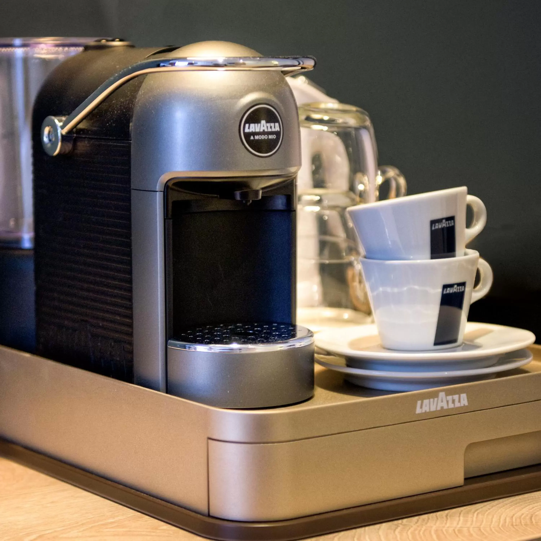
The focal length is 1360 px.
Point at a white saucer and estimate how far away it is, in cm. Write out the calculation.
Position in the image: (422, 377)
Edges: (317, 362), (531, 359)
Span in pixels = sqrt((531 - 317)^2 + (362 - 359)^2) = 214 px
Actual span ≈ 15.3 cm
Depth = focal length * actual span / span in pixels = 1360 * 15.3 / 214 = 97.2 cm
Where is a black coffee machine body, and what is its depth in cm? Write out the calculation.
Position in the image: (171, 223)
Edges: (142, 50), (204, 401)
Span in pixels = sqrt((204 - 142)^2 + (401 - 50)^2) = 356 px
Actual span ≈ 24.9 cm
Depth = focal length * actual span / span in pixels = 1360 * 24.9 / 356 = 95.1 cm
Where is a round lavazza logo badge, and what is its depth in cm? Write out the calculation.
Position in the image: (261, 130)
Edges: (259, 104), (263, 157)
Span in pixels = sqrt((263 - 259)^2 + (157 - 104)^2) = 53 px
Actual span ≈ 3.5 cm
Depth = focal length * actual span / span in pixels = 1360 * 3.5 / 53 = 89.8 cm
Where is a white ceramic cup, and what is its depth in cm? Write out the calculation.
Position in the image: (417, 225)
Edges: (357, 232), (486, 217)
Span in pixels = sqrt((486 - 357)^2 + (232 - 217)^2) = 130 px
Actual span ≈ 9.4 cm
Depth = focal length * actual span / span in pixels = 1360 * 9.4 / 130 = 98.3 cm
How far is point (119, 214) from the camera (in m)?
0.95
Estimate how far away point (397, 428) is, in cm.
93.3
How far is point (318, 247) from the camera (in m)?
1.41
